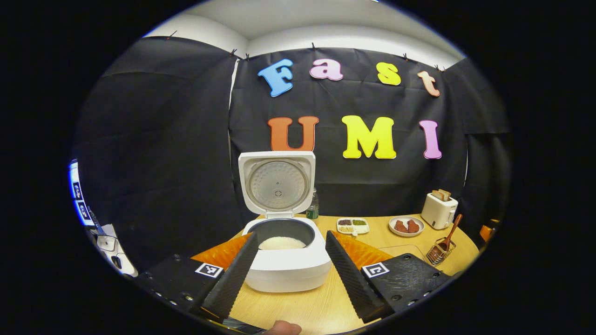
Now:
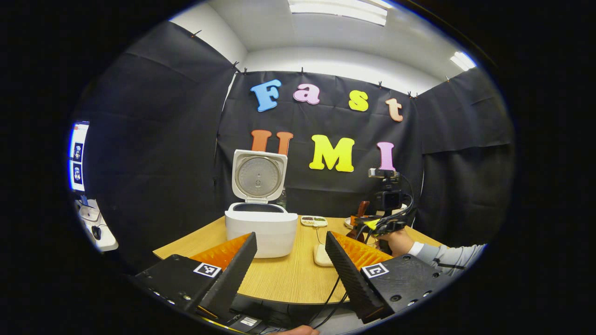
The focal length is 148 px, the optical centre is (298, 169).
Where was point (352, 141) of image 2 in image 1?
[390, 121]
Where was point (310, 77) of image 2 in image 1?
[325, 51]
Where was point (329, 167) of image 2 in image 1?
[368, 155]
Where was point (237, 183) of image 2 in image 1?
[250, 196]
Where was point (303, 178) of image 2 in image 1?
[337, 171]
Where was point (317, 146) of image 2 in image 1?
[350, 129]
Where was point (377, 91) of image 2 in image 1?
[405, 63]
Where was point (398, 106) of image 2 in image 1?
[432, 79]
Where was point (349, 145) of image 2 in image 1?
[388, 125]
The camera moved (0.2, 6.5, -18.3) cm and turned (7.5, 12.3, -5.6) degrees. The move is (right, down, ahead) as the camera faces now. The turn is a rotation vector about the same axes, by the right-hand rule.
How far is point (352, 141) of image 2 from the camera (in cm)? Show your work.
Match in image 1: (390, 121)
Lens distortion: too large to triangulate
Estimated depth ≈ 103.3 cm
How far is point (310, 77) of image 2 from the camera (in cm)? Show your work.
Match in image 1: (325, 51)
Lens distortion: too large to triangulate
Estimated depth ≈ 104.4 cm
